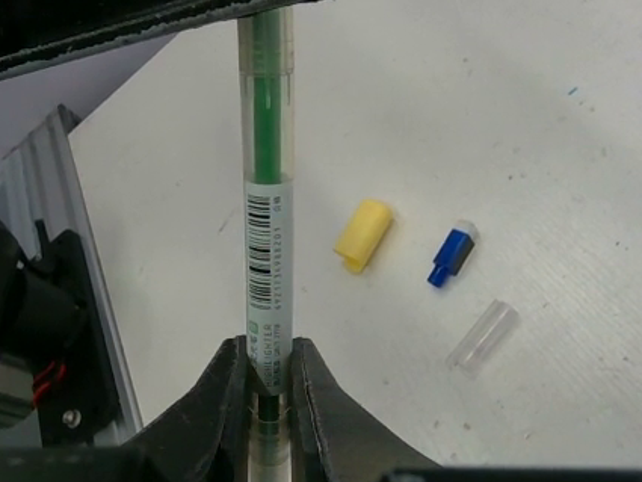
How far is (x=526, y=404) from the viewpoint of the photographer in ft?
0.974

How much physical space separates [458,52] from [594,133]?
116mm

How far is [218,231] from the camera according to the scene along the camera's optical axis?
450 mm

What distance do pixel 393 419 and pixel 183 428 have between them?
0.255 meters

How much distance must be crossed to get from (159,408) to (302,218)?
0.165m

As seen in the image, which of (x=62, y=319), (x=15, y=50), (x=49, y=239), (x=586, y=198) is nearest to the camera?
(x=15, y=50)

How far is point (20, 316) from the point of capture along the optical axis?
0.408 metres

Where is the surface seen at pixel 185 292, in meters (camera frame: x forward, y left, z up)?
(0.439, 0.102, -0.038)

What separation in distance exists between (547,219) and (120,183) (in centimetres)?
37.3

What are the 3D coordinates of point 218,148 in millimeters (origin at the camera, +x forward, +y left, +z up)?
(493, 86, 77)

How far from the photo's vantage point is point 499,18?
41.3 cm

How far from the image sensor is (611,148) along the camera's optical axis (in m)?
0.335

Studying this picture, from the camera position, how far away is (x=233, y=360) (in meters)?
0.120

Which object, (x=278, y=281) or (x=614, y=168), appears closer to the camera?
(x=278, y=281)

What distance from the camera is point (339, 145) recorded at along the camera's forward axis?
43.1 centimetres

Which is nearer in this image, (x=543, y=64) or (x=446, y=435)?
(x=446, y=435)

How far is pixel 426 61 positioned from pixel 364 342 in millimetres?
206

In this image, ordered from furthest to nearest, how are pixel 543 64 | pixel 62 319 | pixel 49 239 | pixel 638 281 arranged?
pixel 49 239, pixel 62 319, pixel 543 64, pixel 638 281

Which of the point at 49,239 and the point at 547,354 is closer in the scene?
the point at 547,354

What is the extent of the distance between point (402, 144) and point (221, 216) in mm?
148

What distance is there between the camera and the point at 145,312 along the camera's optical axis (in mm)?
448

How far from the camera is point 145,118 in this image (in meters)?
0.565

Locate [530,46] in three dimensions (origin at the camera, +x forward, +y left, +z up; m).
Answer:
(0.390, -0.133, 0.124)
